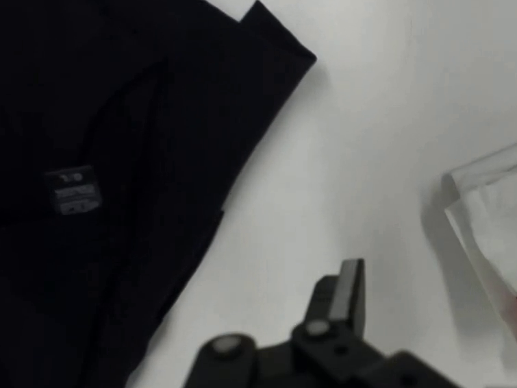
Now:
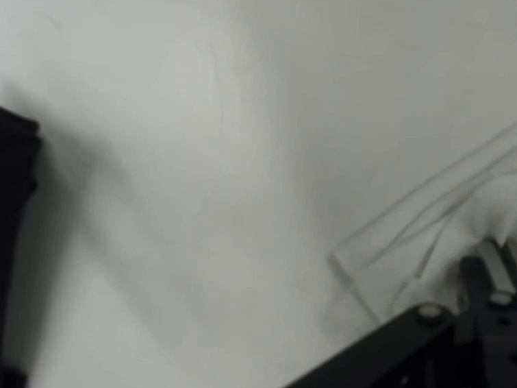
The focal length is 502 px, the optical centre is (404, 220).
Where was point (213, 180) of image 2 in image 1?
[385, 109]
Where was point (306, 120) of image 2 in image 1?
[456, 83]
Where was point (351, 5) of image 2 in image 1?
[506, 17]
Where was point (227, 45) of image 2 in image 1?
[421, 24]
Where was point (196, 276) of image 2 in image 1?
[355, 170]
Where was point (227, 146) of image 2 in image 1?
[401, 88]
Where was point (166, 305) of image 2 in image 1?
[329, 185]
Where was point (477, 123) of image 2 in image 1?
out of view
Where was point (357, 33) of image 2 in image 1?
[504, 35]
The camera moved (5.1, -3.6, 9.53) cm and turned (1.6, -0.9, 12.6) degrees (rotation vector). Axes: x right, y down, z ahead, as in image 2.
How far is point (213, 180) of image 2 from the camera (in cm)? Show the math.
Same point in image 1: (385, 109)
Lens distortion: small
With the camera's turn undone = (385, 109) rotated by (-1.6, 0.9, -12.6) degrees = (371, 129)
Parallax in x = 371 − 213 = 158 px
Pixels from centre = 371 − 404 = -33 px
Depth = (focal length × move right − pixels from centre × move ahead) / parallax = (502 × 5.1 − (-33) × 9.53) / 158 = (2560.2 − (-314.49)) / 158 = 2874.69 / 158 = 18.2 cm
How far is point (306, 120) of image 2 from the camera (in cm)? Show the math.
Same point in image 1: (456, 83)
Lens distortion: small
With the camera's turn undone = (456, 83) rotated by (-1.6, 0.9, -12.6) degrees = (434, 89)
Parallax in x = 434 − 306 = 128 px
Pixels from centre = 434 − 404 = 30 px
Depth = (focal length × move right − pixels from centre × move ahead) / parallax = (502 × 5.1 − 30 × 9.53) / 128 = (2560.2 − 285.9) / 128 = 2274.3 / 128 = 17.8 cm
